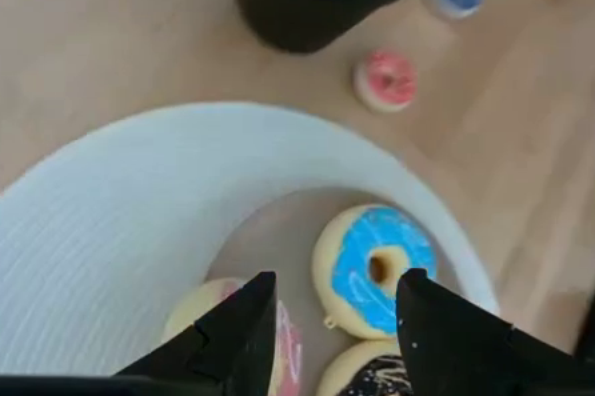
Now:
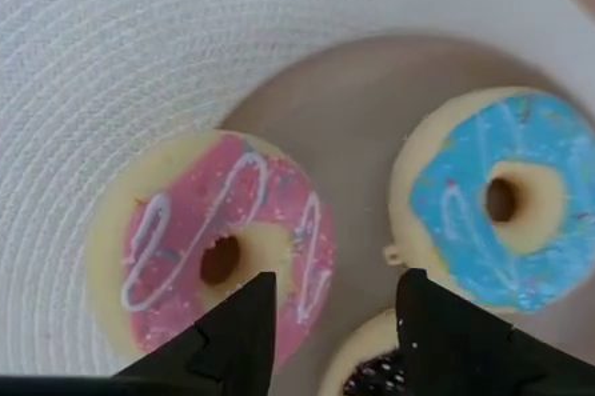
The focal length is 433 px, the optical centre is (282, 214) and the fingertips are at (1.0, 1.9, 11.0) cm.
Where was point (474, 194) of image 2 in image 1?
[364, 272]
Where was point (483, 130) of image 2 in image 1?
[357, 235]
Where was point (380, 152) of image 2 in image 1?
[299, 268]
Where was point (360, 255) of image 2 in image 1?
[312, 329]
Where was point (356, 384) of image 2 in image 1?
out of view
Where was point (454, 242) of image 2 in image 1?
[363, 303]
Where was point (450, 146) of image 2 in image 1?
[343, 249]
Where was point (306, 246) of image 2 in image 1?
[285, 334]
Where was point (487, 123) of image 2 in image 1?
[357, 231]
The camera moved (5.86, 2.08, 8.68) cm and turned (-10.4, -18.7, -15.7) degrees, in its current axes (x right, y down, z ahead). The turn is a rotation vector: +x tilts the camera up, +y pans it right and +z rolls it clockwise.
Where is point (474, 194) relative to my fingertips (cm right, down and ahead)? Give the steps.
In image 1: (364, 272)
Lens distortion: small
Without the rotation = (364, 272) rotated by (10.4, 18.7, 15.7) degrees = (512, 238)
Parallax in y = 238 - 194 = 44 px
Pixels from centre = 238 - 214 = 24 px
Depth = (focal length * move down - pixels from centre * move ahead) / parallax = (433 * 2.08 - 24 * 8.68) / 44 = (900.64 - 208.32) / 44 = 692.32 / 44 = 15.7 cm
Right of the camera = (x - centre x) * depth / focal length = (474 - 282) * 15.7 / 433 = 7.0 cm
Down from the camera = (y - centre y) * depth / focal length = (194 - 214) * 15.7 / 433 = -0.7 cm
Offset = (right, down, depth) - fingertips = (7.0, -0.7, 15.7) - (1.0, 1.9, 11.0) = (6.0, -2.6, 4.7) cm
Between the fingers? no
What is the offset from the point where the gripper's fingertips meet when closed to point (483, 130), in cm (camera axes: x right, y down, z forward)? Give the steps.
In image 1: (357, 235)
Lens distortion: small
Without the rotation = (357, 235) rotated by (10.4, 18.7, 15.7) degrees = (518, 197)
Parallax in y = 197 - 130 = 67 px
Pixels from centre = 197 - 214 = -17 px
Depth = (focal length * move down - pixels from centre * move ahead) / parallax = (433 * 2.08 - (-17) * 8.68) / 67 = (900.64 - (-147.56)) / 67 = 1048.2 / 67 = 15.6 cm
Right of the camera = (x - centre x) * depth / focal length = (483 - 282) * 15.6 / 433 = 7.2 cm
Down from the camera = (y - centre y) * depth / focal length = (130 - 214) * 15.6 / 433 = -3.0 cm
Offset = (right, down, depth) - fingertips = (7.2, -3.0, 15.6) - (1.0, 1.9, 11.0) = (6.2, -4.9, 4.6) cm
Between the fingers? no
